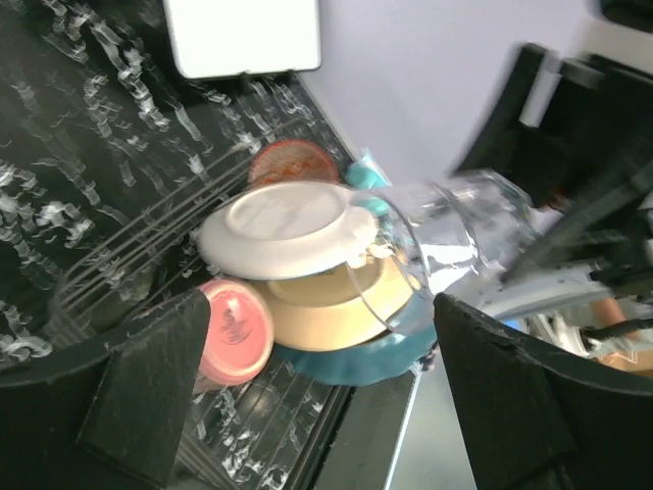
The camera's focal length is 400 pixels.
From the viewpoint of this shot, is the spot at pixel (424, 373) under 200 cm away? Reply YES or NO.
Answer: YES
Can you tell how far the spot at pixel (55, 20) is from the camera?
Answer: 45.5 cm
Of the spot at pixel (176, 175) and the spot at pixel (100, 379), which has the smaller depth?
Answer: the spot at pixel (100, 379)
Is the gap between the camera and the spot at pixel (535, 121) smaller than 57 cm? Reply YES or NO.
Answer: YES
